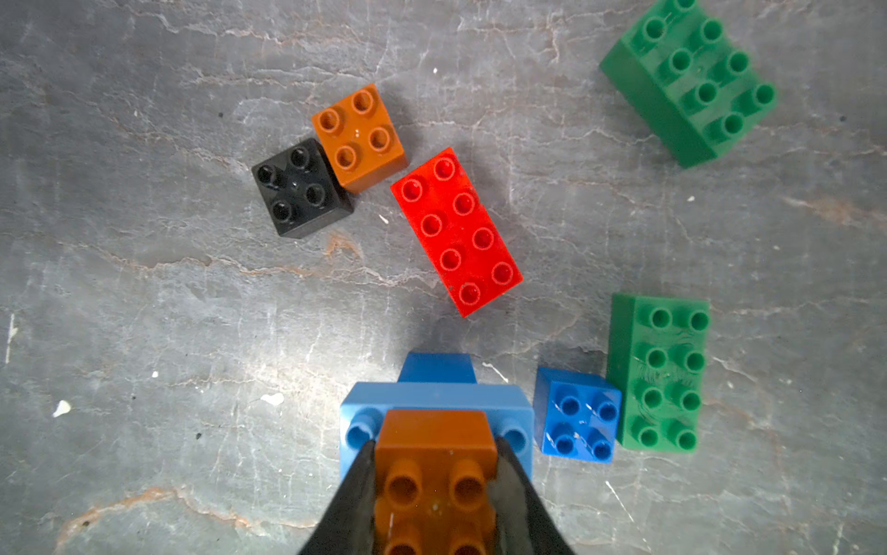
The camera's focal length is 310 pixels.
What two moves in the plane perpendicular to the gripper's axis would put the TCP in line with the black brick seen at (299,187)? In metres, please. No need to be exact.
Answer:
0.06 metres left; 0.06 metres up
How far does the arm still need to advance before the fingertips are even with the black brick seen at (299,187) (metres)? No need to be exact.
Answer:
About 0.08 metres
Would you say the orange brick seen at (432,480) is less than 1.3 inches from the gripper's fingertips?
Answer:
Yes
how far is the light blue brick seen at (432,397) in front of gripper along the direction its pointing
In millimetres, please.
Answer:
About 17 millimetres
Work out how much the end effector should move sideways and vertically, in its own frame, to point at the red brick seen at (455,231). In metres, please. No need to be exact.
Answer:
0.01 metres right; 0.04 metres up
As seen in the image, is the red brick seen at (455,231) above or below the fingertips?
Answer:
Above
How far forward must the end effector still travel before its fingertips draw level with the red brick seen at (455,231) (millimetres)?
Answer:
About 67 millimetres
